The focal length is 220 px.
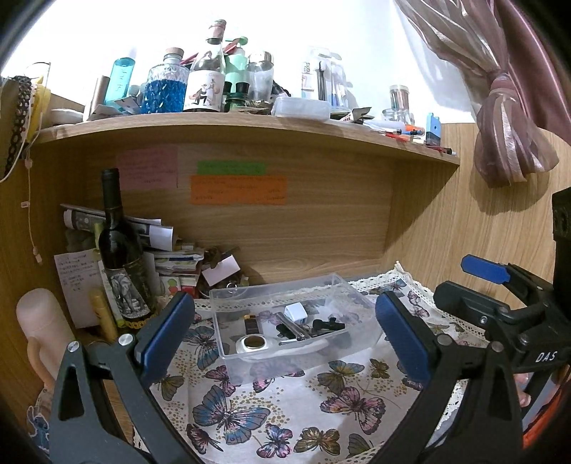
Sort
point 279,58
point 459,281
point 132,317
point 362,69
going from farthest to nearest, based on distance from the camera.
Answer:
point 362,69, point 279,58, point 459,281, point 132,317

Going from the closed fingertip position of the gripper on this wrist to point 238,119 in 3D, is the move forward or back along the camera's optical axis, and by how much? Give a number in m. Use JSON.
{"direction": "forward", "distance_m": 0.082}

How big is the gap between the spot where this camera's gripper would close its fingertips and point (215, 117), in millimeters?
188

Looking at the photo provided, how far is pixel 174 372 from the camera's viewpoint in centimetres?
24.1

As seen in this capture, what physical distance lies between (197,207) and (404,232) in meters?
0.511

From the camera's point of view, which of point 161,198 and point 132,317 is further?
point 161,198

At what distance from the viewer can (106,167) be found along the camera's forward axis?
33.4 cm

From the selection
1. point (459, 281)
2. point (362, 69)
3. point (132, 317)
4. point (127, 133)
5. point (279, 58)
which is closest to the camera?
point (127, 133)

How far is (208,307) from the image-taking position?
37.3 cm

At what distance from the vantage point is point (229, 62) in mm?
296

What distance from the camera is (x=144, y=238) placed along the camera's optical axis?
29.9cm

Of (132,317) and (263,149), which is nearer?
(132,317)

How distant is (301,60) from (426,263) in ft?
1.794

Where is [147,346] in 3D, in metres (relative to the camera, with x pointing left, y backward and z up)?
(0.051, -0.061, -0.043)

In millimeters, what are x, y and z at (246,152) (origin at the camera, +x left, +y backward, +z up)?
(81, -425, 160)

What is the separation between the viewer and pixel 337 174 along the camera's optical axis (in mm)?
500

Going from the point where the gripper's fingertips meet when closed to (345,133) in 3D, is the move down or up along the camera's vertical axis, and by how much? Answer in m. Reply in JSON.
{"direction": "up", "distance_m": 0.158}

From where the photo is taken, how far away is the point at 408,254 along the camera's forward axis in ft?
1.674

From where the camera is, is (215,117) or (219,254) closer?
(215,117)

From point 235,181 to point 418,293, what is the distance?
50.5cm

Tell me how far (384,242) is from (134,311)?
629mm

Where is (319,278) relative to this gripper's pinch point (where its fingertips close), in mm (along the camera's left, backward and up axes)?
(-67, -294, -58)

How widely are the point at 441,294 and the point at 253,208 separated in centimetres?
40.5

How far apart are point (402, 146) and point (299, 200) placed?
0.856ft

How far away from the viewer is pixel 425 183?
0.446 m

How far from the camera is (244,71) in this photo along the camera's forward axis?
11.73 inches

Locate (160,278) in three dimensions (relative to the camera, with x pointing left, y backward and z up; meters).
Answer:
(0.216, -0.330, -0.082)
